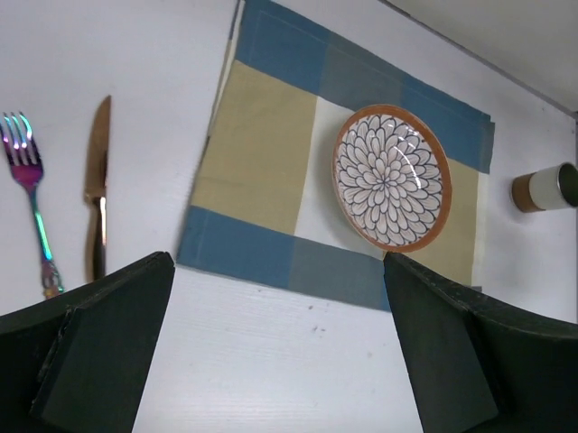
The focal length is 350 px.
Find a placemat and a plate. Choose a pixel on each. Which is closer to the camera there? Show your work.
Placemat: at (265, 223), depth ≈ 42.3 cm
Plate: at (392, 182), depth ≈ 50.6 cm
Comparison: 42.3 < 50.6
Closer to the camera: placemat
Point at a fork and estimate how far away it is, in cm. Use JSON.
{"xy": [23, 155], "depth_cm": 33.0}
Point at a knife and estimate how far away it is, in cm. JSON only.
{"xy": [95, 182], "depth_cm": 35.5}
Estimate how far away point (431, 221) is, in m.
0.506
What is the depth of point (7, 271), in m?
0.318
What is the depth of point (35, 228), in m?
0.330
